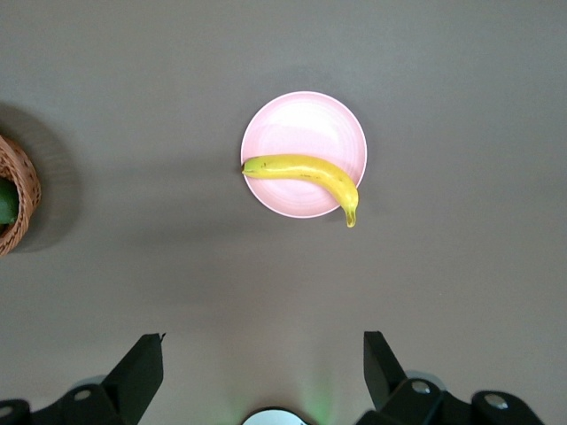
> Measure the sideways offset of the pink plate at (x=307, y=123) from the jaws. (in centimeters)
right 5.0
> Measure the sideways offset of the banana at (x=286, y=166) from the jaws. (in centimeters)
right 1.6
> Gripper-frame vertical error to the pink plate in centimeters?
up 15.7
